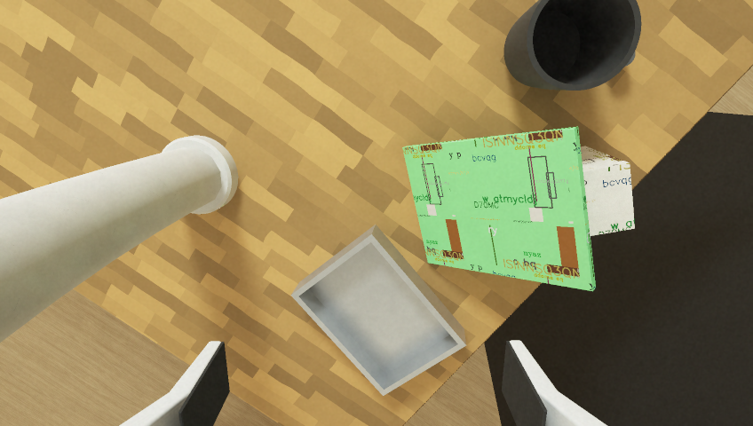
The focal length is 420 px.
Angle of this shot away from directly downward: 18°
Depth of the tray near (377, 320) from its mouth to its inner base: 0.028 m
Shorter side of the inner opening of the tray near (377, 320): 0.111 m
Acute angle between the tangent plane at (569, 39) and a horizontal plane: 0°
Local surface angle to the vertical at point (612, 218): 90°
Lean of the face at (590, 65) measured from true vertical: 1°
